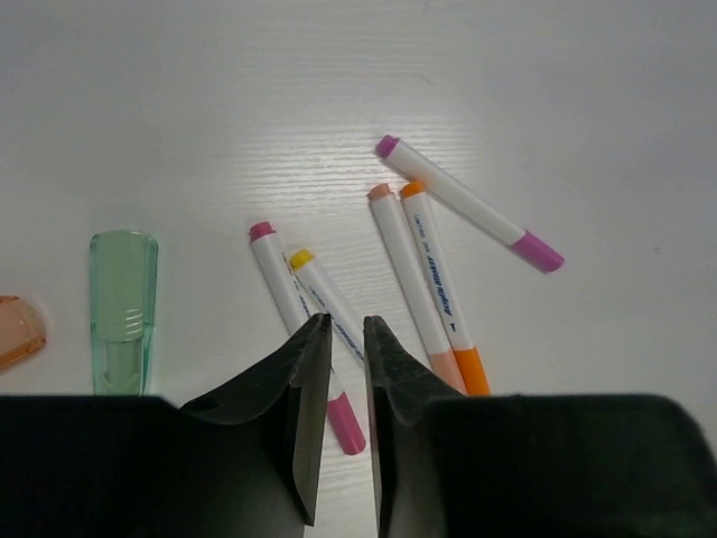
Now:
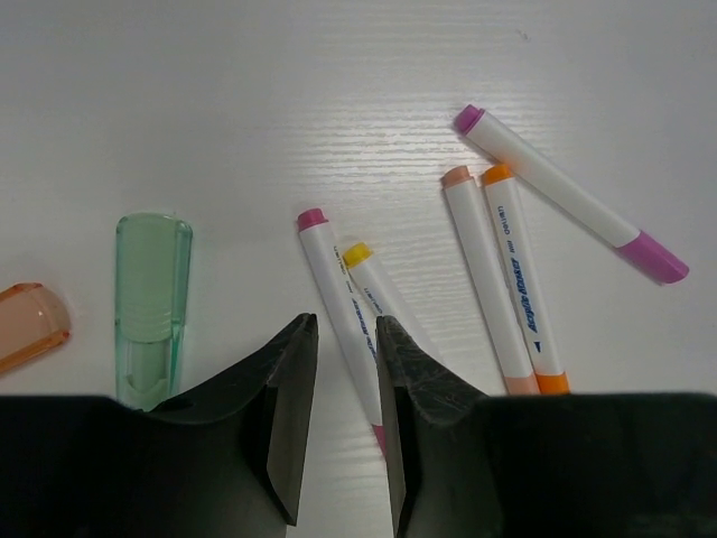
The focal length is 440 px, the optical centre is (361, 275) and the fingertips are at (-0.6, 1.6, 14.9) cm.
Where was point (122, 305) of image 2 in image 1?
[97, 311]
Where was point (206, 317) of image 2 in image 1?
[171, 318]
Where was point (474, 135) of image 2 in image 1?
[392, 158]
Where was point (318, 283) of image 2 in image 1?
[269, 284]
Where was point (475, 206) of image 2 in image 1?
[396, 216]
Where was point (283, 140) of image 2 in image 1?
[236, 165]
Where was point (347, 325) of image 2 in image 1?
[296, 319]
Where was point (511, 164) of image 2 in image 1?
[423, 181]
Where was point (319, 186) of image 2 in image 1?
[267, 203]
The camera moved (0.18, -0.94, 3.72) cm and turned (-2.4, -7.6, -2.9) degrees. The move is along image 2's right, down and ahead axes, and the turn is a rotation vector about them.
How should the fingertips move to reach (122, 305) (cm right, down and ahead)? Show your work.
Match in image 1: (97, 311)
Lens distortion: small
Without the rotation = (97, 311) rotated by (2.4, 7.6, 2.9) degrees = (170, 280)
Parallax in x = 170 - 122 = 48 px
Pixels from centre = 170 - 361 = -191 px
Depth = (focal length * move right - pixels from centre * move ahead) / parallax = (440 * 0.18 - (-191) * 3.72) / 48 = (79.2 - (-710.52)) / 48 = 789.72 / 48 = 16.5 cm
Right of the camera = (x - centre x) * depth / focal length = (122 - 361) * 16.5 / 440 = -9.0 cm
Down from the camera = (y - centre y) * depth / focal length = (305 - 275) * 16.5 / 440 = 1.1 cm
Offset = (right, down, depth) - fingertips = (-9.0, 1.1, 16.5) - (-0.6, 1.6, 14.9) = (-8.4, -0.5, 1.6) cm
Is that point where the fingertips would close? no
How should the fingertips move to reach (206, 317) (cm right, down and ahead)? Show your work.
Match in image 1: (171, 318)
Lens distortion: small
Without the rotation = (171, 318) rotated by (2.4, 7.6, 2.9) degrees = (236, 290)
Parallax in x = 236 - 206 = 30 px
Pixels from centre = 236 - 361 = -125 px
Depth = (focal length * move right - pixels from centre * move ahead) / parallax = (440 * 0.18 - (-125) * 3.72) / 30 = (79.2 - (-465)) / 30 = 544.2 / 30 = 18.1 cm
Right of the camera = (x - centre x) * depth / focal length = (206 - 361) * 18.1 / 440 = -6.4 cm
Down from the camera = (y - centre y) * depth / focal length = (317 - 275) * 18.1 / 440 = 1.7 cm
Offset = (right, down, depth) - fingertips = (-6.4, 1.7, 18.1) - (-0.6, 1.6, 14.9) = (-5.8, 0.1, 3.2) cm
Is that point where the fingertips would close? no
